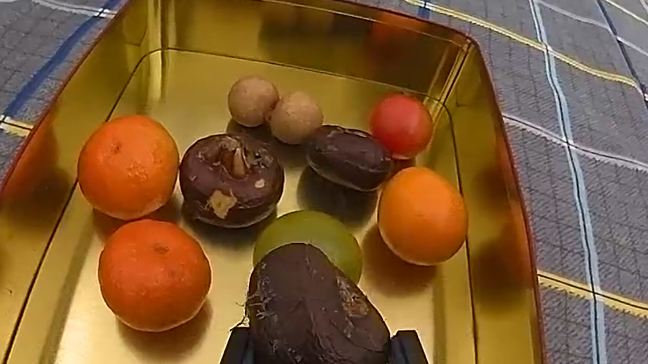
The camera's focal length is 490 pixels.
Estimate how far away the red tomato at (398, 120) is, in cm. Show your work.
Real size ≈ 3.1 cm
Opposite edges: (380, 99), (424, 148)
Size in the image = sqrt((424 - 380)^2 + (148 - 99)^2) = 66 px
Depth = focal length * real size / size in the image = 490 * 3.1 / 66 = 23.0 cm
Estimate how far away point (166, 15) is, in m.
0.23
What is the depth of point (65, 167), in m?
0.18
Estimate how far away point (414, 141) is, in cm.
22.3
